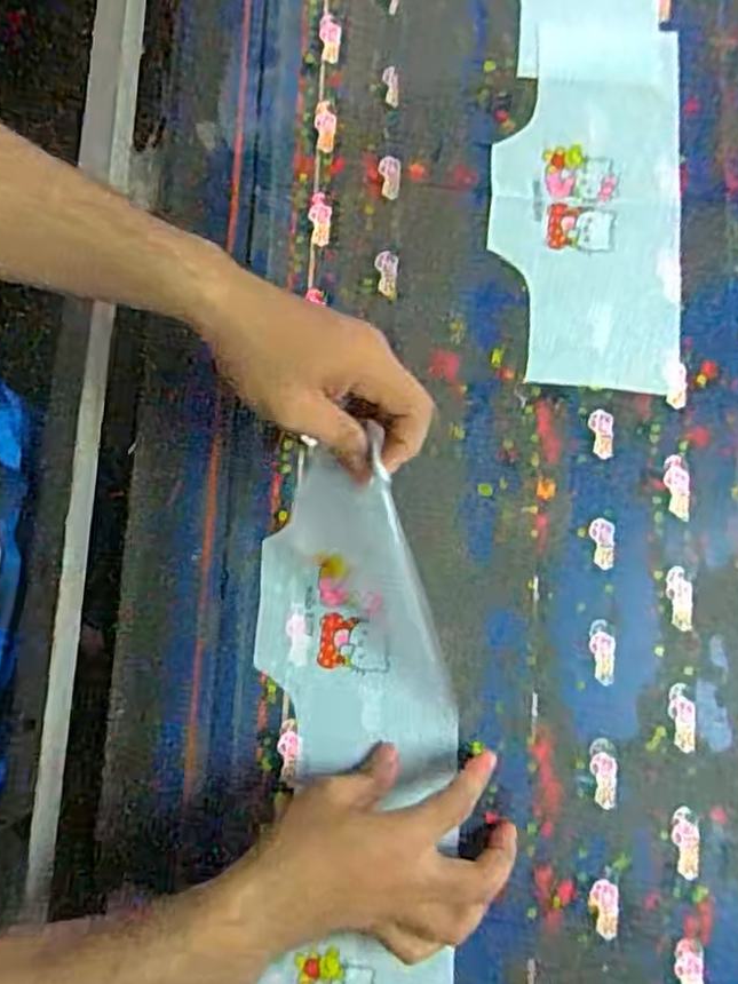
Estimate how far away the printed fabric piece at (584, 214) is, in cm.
56.2
